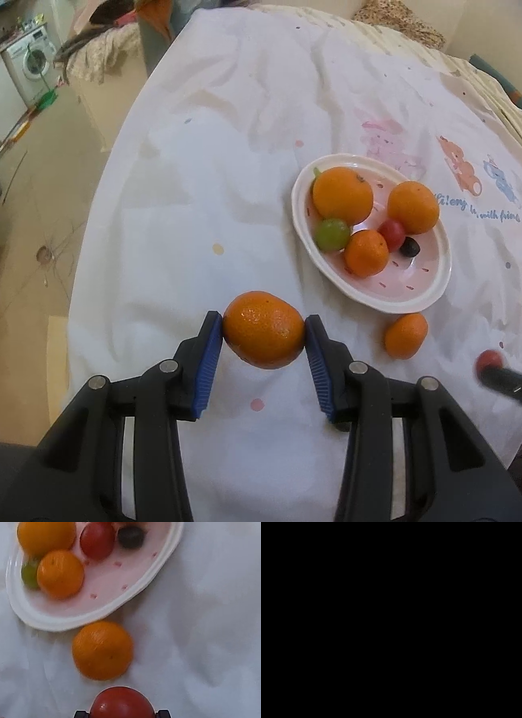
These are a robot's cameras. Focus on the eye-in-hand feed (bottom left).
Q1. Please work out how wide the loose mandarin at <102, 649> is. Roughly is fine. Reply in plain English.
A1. Best guess: 4 centimetres.

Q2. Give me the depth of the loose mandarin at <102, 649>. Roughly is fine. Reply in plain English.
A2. The loose mandarin at <102, 649> sits about 17 centimetres away.

